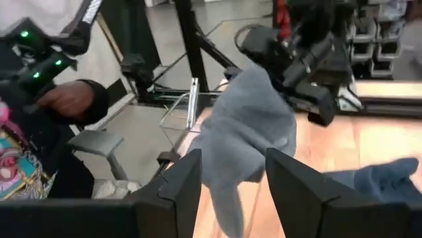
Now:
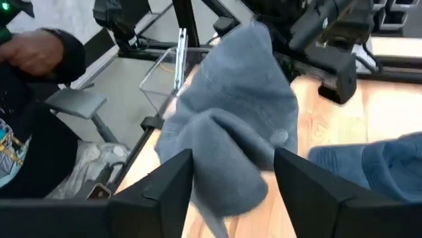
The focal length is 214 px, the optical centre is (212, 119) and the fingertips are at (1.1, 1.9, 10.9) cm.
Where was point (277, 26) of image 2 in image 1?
[273, 71]
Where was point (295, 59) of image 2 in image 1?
[288, 95]
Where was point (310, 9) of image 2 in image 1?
[296, 60]
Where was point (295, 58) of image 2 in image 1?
[288, 94]
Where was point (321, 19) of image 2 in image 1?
[305, 67]
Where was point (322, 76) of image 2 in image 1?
[309, 106]
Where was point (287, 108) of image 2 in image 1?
[287, 123]
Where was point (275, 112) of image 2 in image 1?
[277, 127]
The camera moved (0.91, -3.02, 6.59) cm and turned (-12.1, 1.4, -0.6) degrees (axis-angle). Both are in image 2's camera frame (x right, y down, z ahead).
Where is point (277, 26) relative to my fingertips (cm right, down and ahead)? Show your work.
In image 1: (273, 71)
Lens distortion: small
Without the rotation = (273, 71) rotated by (12.1, -1.4, 0.6) degrees = (272, 22)
Disparity in x = 272 - 277 = -5 px, too small to triangulate
Estimated depth: about 21.0 cm
Right of the camera = (x - centre x) * depth / focal length = (277 - 212) * 21.0 / 214 = 6.4 cm
Down from the camera = (y - centre y) * depth / focal length = (26 - 119) * 21.0 / 214 = -9.1 cm
Offset = (right, down, depth) - fingertips = (6.4, -9.1, 21.0) - (1.1, 1.9, 10.9) = (5.3, -11.0, 10.1) cm
Between the fingers? no
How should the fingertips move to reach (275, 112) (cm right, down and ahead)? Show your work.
In image 1: (277, 127)
Lens distortion: small
Without the rotation = (277, 127) rotated by (12.1, -1.4, 0.6) degrees = (272, 82)
Disparity in y = 82 - 112 = -30 px
Pixels from centre = 82 - 119 = -37 px
Depth = (focal length * move down - pixels from centre * move ahead) / disparity = (214 * (-3.02) - (-37) * 6.59) / (-30) = (-646.28 - (-243.83)) / (-30) = -402.45 / (-30) = 13.4 cm
Right of the camera = (x - centre x) * depth / focal length = (275 - 212) * 13.4 / 214 = 3.9 cm
Down from the camera = (y - centre y) * depth / focal length = (112 - 119) * 13.4 / 214 = -0.4 cm
Offset = (right, down, depth) - fingertips = (3.9, -0.4, 13.4) - (1.1, 1.9, 10.9) = (2.8, -2.3, 2.5) cm
Between the fingers? no
